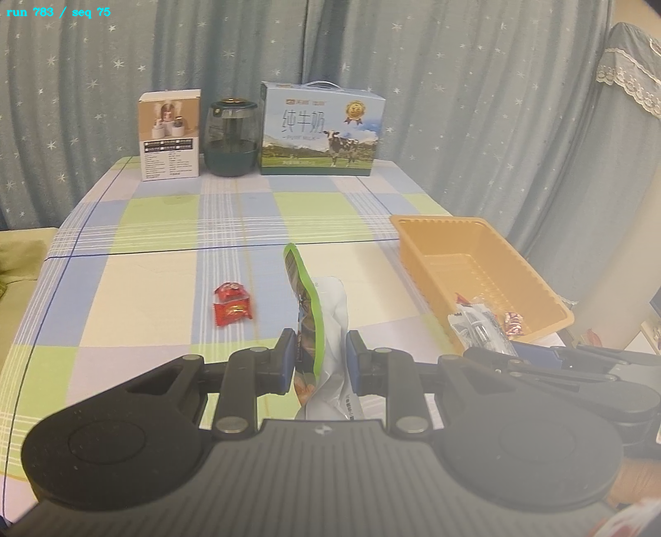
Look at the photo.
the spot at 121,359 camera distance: 281 mm.
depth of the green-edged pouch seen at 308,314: 136 mm.
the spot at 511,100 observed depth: 916 mm.
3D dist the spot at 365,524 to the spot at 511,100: 1329 mm.
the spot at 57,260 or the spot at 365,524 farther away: The spot at 57,260.
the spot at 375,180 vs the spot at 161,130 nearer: The spot at 161,130.
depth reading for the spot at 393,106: 850 mm.
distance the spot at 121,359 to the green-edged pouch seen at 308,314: 276 mm.
